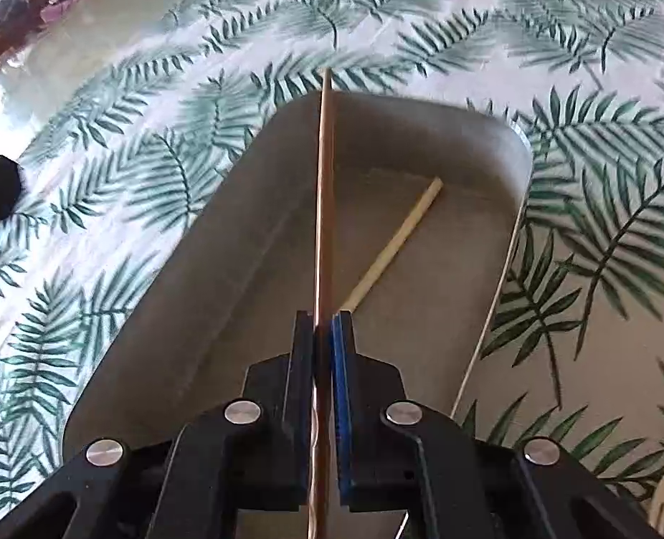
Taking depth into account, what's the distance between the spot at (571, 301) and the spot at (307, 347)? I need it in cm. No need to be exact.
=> About 13 centimeters.
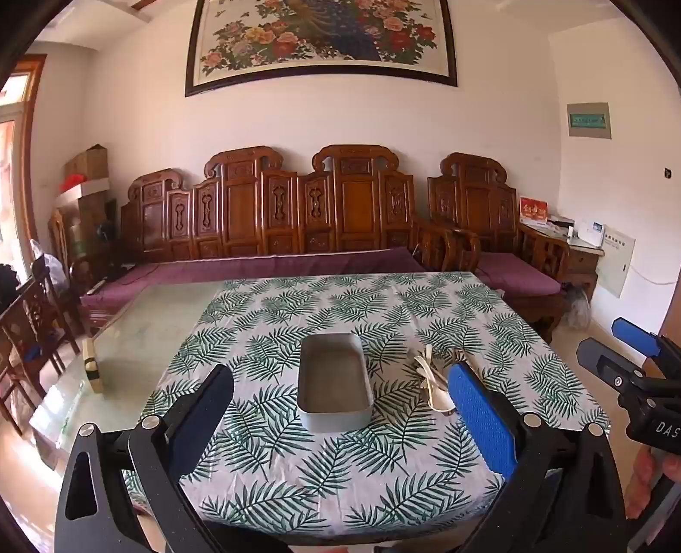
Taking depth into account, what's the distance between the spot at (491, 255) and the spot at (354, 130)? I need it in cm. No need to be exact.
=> About 115 centimeters.
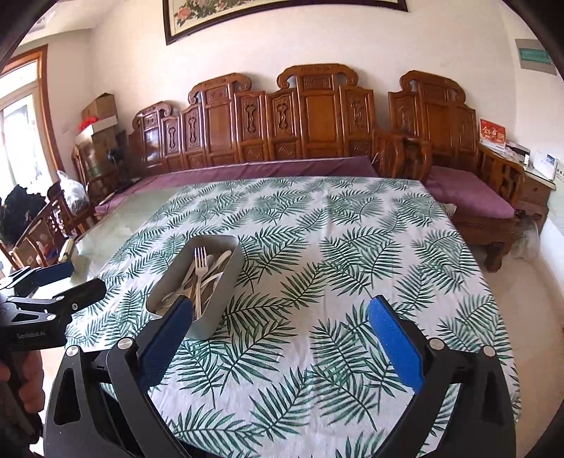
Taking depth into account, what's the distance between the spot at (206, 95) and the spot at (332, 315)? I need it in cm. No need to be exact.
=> About 164 centimeters.
